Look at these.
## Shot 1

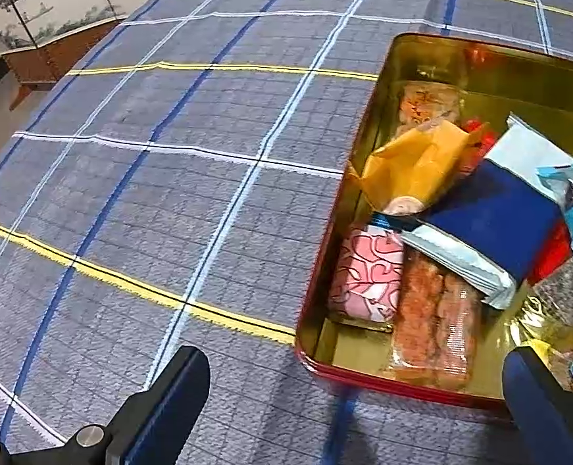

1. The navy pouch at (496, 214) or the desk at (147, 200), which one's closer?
navy pouch
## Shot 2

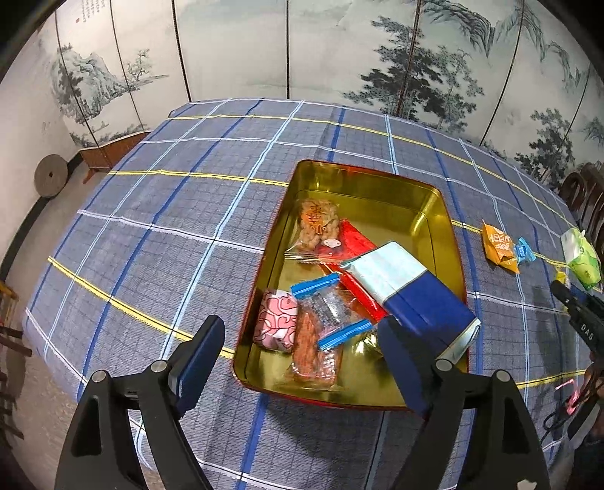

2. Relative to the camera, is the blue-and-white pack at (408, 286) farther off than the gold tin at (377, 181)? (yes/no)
No
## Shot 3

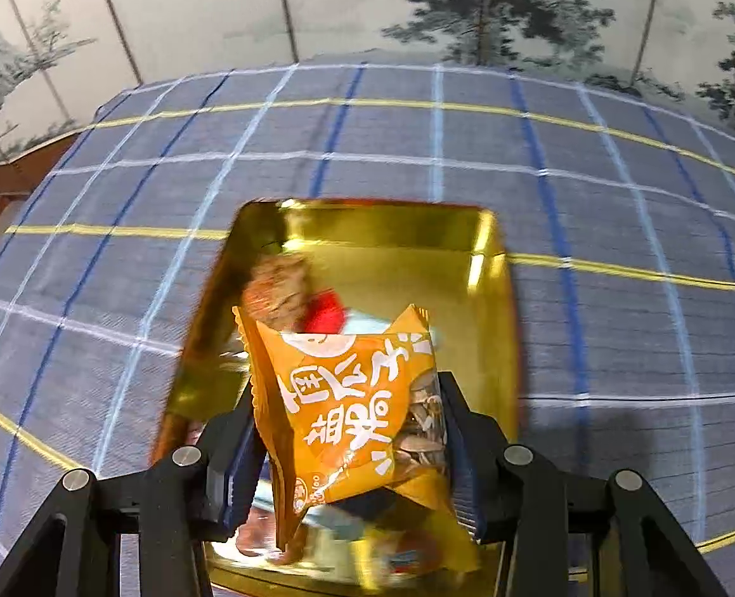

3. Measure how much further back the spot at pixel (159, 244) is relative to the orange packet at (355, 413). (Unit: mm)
223
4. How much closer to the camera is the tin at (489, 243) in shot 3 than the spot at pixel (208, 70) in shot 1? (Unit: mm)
115
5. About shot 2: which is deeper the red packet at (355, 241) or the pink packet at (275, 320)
red packet
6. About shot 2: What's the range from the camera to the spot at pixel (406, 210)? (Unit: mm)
275
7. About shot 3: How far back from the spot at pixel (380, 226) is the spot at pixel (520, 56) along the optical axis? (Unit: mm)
534
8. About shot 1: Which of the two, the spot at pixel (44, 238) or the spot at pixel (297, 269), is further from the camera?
spot at pixel (44, 238)
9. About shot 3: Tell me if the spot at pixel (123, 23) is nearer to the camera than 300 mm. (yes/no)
No
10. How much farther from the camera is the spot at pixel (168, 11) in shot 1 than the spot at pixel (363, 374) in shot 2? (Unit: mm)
307
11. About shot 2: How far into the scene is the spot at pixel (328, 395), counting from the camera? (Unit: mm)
165
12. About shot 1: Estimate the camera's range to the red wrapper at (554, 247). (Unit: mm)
173
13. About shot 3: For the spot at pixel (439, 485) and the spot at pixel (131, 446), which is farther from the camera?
spot at pixel (131, 446)
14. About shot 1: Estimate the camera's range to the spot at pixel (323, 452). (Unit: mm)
169
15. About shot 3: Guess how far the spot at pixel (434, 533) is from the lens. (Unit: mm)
167
